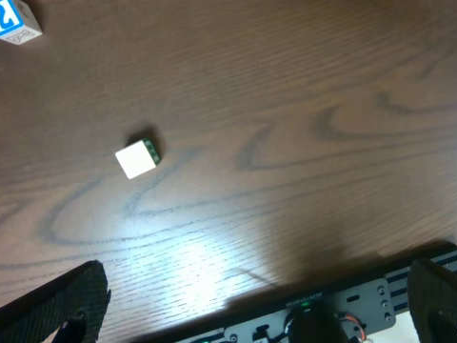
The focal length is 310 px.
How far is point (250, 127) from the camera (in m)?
0.341
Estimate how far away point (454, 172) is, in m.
0.373
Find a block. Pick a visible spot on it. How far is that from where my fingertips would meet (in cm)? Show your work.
Where the fingertips would meet: at (251, 283), depth ≈ 9.5 cm
Block: at (137, 157), depth ≈ 30.7 cm
Forward = object depth - fingertip depth = 30.7 - 9.5 = 21.2 cm
Right of the fingertips ≈ -11.4 cm
Down from the fingertips ≈ -4.7 cm
Distance = √(forward² + right² + down²) = √(21.2² + (-11.4)² + (-4.7)²) = 24.5 cm
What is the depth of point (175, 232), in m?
0.355
